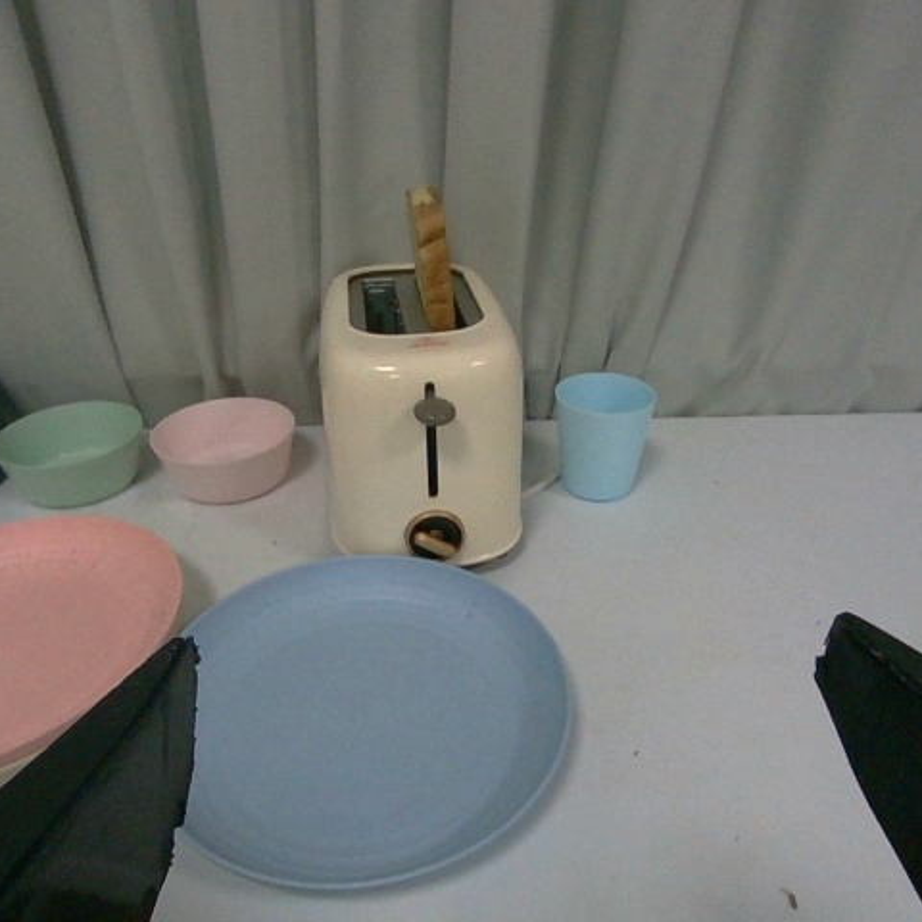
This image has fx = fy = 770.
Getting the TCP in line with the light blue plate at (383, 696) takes 1.1 inches to the left and 10.0 inches down.
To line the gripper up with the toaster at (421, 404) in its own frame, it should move 0.2 inches to the left and 4.8 inches down.
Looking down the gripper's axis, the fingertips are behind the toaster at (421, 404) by 13.0 inches.
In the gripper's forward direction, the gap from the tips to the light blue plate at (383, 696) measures 9.1 inches.
